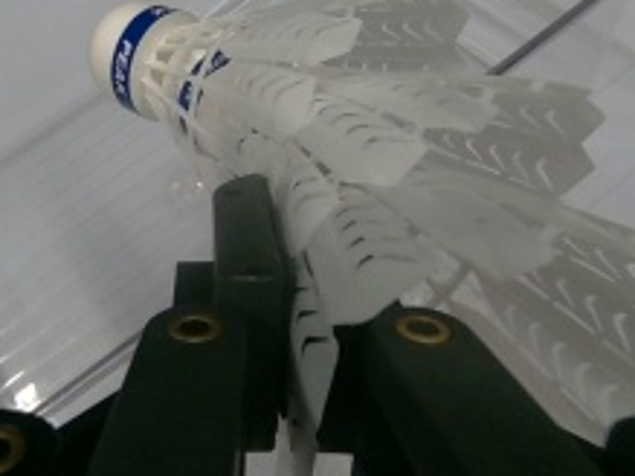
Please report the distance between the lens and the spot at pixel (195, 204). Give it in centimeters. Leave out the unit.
24.2
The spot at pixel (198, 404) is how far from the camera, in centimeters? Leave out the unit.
6.2
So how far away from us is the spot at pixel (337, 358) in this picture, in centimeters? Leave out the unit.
7.9
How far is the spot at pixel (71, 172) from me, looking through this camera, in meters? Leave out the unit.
0.254
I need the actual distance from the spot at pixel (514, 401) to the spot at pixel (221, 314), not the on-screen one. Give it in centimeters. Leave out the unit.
3.3
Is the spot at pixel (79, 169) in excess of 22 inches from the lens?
no
